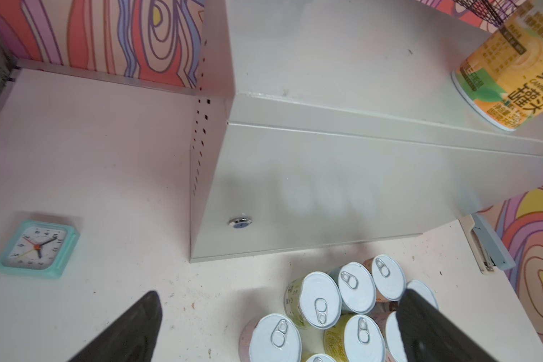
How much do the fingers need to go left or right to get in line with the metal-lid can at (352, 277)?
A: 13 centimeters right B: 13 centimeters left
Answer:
A
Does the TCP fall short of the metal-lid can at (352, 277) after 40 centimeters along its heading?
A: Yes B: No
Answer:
B
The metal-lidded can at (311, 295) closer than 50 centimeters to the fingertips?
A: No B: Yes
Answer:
B
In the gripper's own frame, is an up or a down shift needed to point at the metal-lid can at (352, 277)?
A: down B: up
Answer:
A
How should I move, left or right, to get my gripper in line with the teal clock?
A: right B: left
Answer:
B
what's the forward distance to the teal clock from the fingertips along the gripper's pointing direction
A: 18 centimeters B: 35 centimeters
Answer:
A
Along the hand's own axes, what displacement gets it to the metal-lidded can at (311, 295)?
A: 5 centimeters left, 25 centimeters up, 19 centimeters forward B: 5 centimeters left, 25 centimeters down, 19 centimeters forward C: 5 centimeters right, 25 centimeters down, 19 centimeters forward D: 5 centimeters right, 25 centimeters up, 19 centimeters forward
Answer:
C
